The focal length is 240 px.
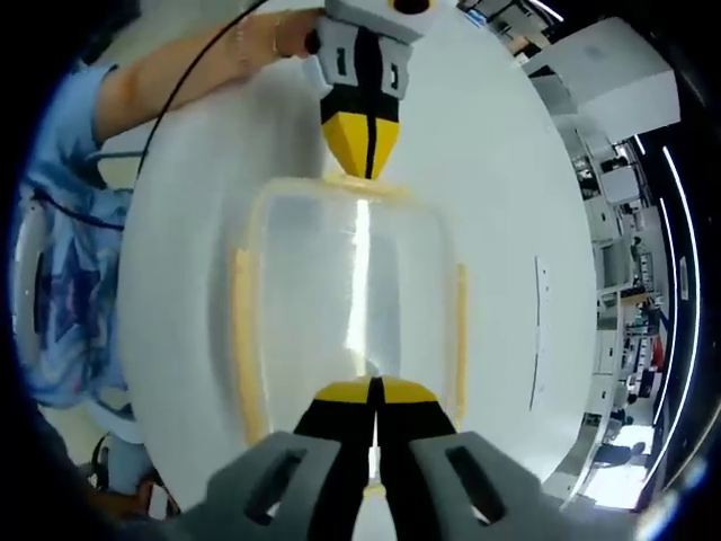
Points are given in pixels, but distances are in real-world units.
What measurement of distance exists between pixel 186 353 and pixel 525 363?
448mm

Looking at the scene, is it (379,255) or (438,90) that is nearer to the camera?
(379,255)

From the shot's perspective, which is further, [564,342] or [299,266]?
[564,342]

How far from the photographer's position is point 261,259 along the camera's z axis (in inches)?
6.88

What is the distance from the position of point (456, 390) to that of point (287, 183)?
22.0cm

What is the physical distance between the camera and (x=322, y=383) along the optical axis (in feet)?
0.60

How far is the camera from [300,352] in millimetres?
179

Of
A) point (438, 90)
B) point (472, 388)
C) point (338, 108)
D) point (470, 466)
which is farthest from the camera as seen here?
point (438, 90)

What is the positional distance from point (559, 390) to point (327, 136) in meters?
0.67

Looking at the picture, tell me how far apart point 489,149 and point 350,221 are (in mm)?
304

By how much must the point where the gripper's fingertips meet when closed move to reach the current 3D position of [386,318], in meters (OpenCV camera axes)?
(0.001, -0.014, 0.088)

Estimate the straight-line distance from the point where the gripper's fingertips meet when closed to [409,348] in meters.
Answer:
0.10

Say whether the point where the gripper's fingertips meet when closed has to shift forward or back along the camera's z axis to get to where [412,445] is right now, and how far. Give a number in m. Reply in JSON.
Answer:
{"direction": "back", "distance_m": 0.074}

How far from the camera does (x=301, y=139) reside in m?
0.20

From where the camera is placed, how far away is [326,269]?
19.7 cm

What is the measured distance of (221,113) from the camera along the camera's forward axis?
163 millimetres

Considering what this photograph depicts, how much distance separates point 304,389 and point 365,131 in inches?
7.82

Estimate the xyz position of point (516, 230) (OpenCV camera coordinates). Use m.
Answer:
(0.233, -0.071, 0.332)

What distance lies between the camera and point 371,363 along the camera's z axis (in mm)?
204

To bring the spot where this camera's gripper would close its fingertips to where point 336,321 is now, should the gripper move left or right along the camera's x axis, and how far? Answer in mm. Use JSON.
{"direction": "left", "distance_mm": 43}

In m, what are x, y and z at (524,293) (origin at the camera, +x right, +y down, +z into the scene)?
(0.241, 0.032, 0.324)

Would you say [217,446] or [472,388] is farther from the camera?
[472,388]

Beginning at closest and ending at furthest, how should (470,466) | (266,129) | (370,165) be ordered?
(470,466)
(370,165)
(266,129)

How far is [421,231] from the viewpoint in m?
0.24

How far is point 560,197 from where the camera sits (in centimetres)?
48.3

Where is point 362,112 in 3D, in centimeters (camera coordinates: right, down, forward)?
(-0.7, -10.0, 12.3)

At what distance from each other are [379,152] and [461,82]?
0.42 meters
